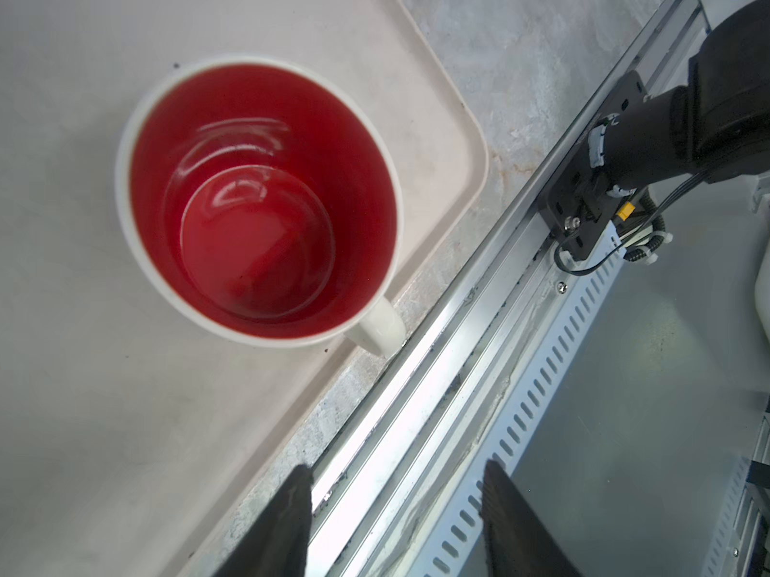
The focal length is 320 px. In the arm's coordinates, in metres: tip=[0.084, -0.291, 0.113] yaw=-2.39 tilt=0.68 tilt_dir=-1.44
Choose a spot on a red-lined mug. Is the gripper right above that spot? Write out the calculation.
Red-lined mug: at (259, 201)
Spot straight below the gripper: (316, 408)
Offset right in the picture ≈ -0.031 m
Offset up in the picture ≈ 0.100 m
Picture right, in the arm's axes = (cos(yaw), sin(yaw)) = (cos(-2.39), sin(-2.39)) = (-0.731, -0.683)
Picture up, in the arm's axes = (-sin(yaw), cos(yaw)) = (0.683, -0.731)
Move = offset right · picture right + offset up · picture up = -0.031 · (-0.731, -0.683) + 0.100 · (0.683, -0.731) = (0.091, -0.052) m
Target = tip + move = (0.084, -0.291) + (0.091, -0.052) = (0.175, -0.343) m
Length of the move = √(0.091² + (-0.052)²) = 0.105 m
Lined up (within 0.02 m)? 0.105 ≥ 0.02, so no
